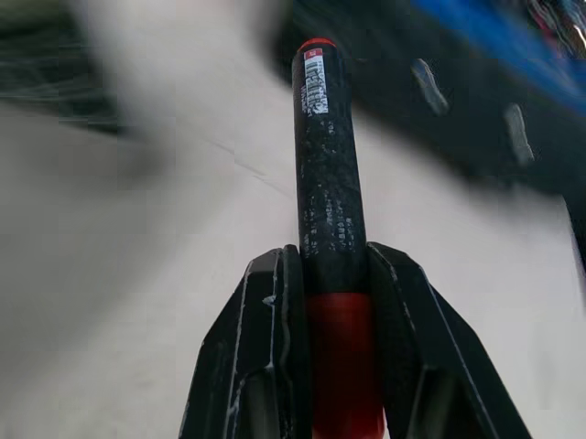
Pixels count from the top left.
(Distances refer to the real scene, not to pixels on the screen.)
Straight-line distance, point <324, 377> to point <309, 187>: 5cm.
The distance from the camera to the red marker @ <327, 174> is 10cm.
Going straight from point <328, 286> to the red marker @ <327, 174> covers 3cm.
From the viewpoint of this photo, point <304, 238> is 9cm away.
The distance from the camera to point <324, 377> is 8cm.
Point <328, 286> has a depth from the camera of 8cm.
